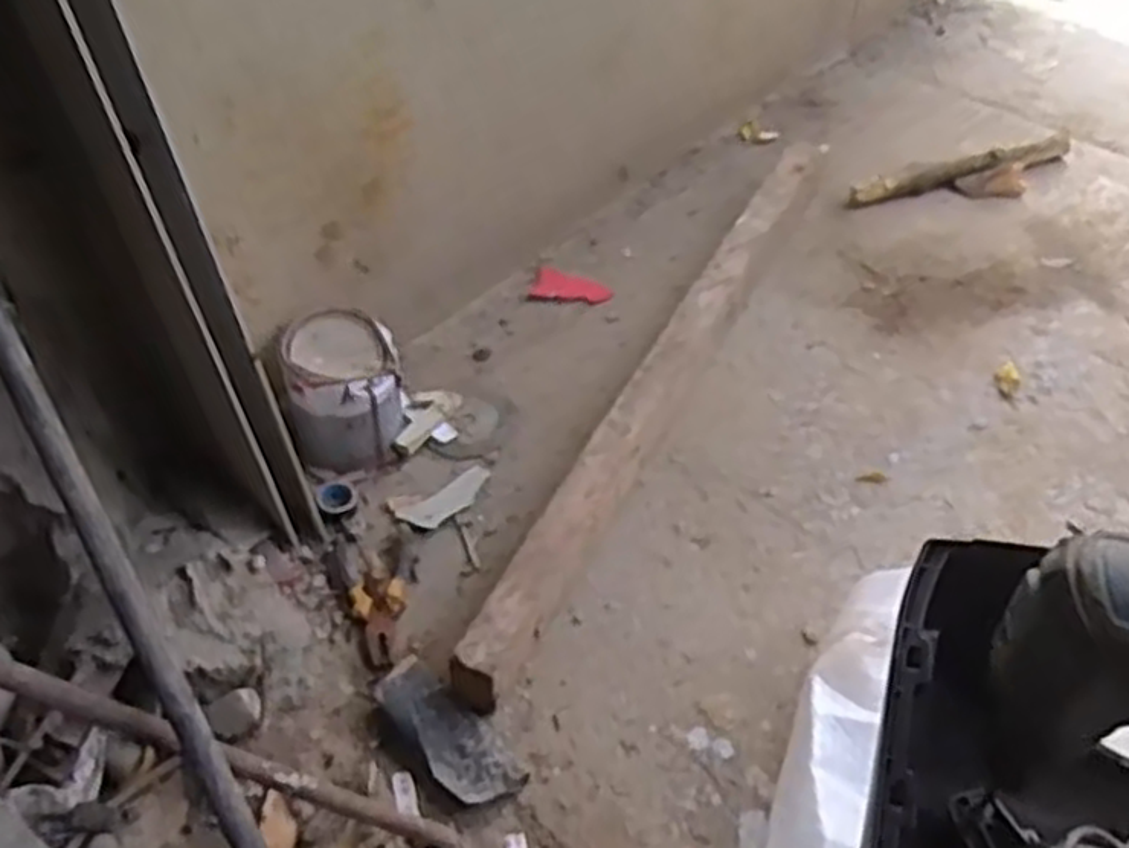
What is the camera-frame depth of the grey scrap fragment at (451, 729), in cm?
83.5
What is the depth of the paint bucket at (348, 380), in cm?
103.1
